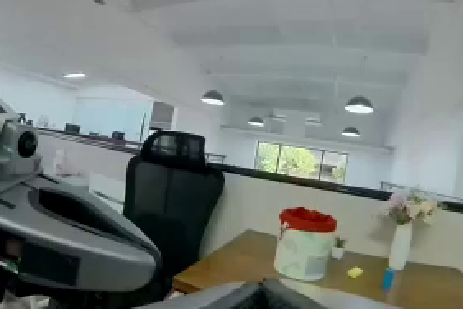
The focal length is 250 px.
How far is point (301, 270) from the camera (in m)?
0.708
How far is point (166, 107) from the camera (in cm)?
566.6
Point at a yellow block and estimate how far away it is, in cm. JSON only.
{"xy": [355, 272], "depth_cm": 78.4}
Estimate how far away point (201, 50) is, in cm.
511.2
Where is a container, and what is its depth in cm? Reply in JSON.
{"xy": [306, 245], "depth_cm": 70.9}
